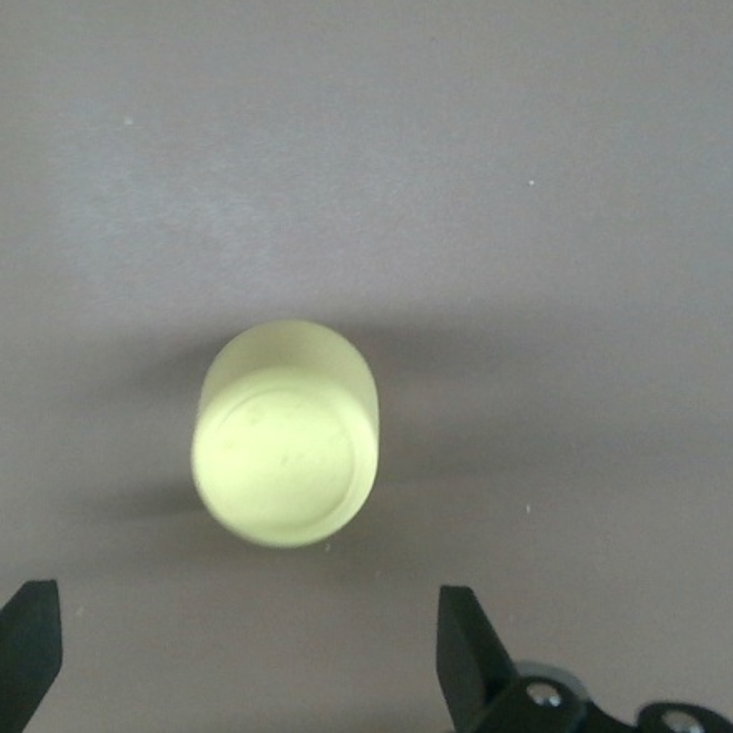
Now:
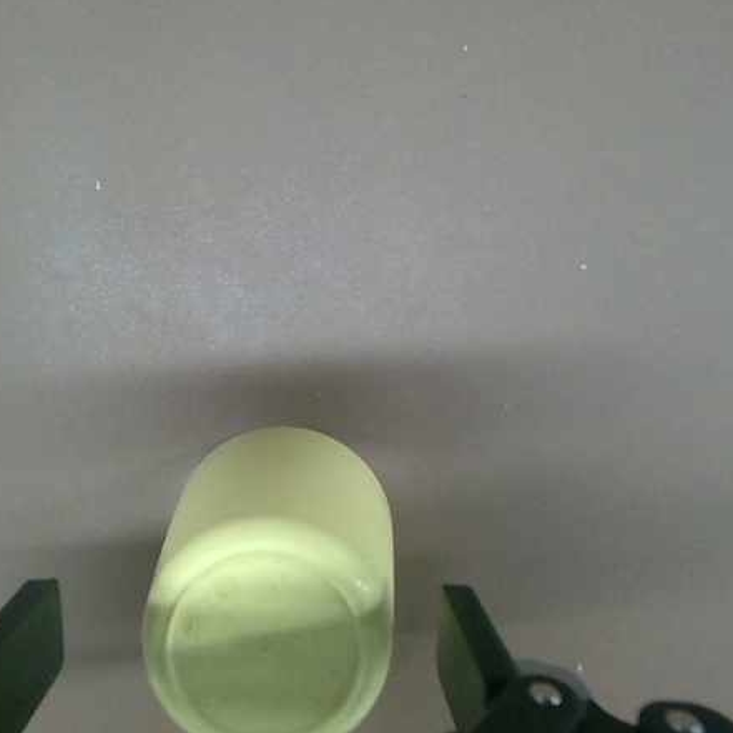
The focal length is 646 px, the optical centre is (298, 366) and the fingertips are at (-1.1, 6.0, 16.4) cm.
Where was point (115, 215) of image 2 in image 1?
[143, 145]
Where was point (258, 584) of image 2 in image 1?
[278, 413]
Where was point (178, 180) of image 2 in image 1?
[195, 114]
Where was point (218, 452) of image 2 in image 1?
[234, 341]
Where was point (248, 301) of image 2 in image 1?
[256, 217]
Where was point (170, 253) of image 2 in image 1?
[190, 177]
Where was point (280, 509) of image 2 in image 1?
[290, 362]
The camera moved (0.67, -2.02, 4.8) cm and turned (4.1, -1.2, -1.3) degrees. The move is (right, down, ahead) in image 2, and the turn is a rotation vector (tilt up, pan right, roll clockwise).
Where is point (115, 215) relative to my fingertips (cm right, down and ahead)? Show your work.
Match in image 1: (143, 145)
Lens distortion: small
Corrected for the turn = (143, 145) rotated by (-4.1, 1.2, 1.3) degrees = (165, 193)
Shift in x = 165 - 115 = 50 px
Pixels from centre = 165 - 298 = -133 px
Depth = (focal length · move right - pixels from centre · move ahead) / shift = (646 · 0.67 - (-133) · 4.8) / 50 = (432.82 - (-638.4)) / 50 = 1071.22 / 50 = 21.4 cm
Right of the camera = (x - centre x) · depth / focal length = (115 - 298) · 21.4 / 646 = -6.1 cm
Down from the camera = (y - centre y) · depth / focal length = (215 - 366) · 21.4 / 646 = -5.0 cm
Offset = (right, down, depth) - fingertips = (-6.1, -5.0, 21.4) - (-1.1, 6.0, 16.4) = (-5.0, -11.0, 5.0) cm
Between the fingers? no
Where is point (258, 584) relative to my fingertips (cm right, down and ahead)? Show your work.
Match in image 1: (278, 413)
Lens distortion: small
Corrected for the turn = (278, 413) rotated by (-4.1, 1.2, 1.3) degrees = (290, 459)
Shift in y = 459 - 584 = -125 px
Pixels from centre = 459 - 366 = 93 px
Depth = (focal length · move down - pixels from centre · move ahead) / shift = (646 · (-2.02) - 93 · 4.8) / (-125) = (-1304.92 - 446.4) / (-125) = -1751.32 / (-125) = 14.0 cm
Right of the camera = (x - centre x) · depth / focal length = (258 - 298) · 14.0 / 646 = -0.9 cm
Down from the camera = (y - centre y) · depth / focal length = (584 - 366) · 14.0 / 646 = 4.7 cm
Offset = (right, down, depth) - fingertips = (-0.9, 4.7, 14.0) - (-1.1, 6.0, 16.4) = (0.2, -1.3, -2.4) cm
Between the fingers? maybe
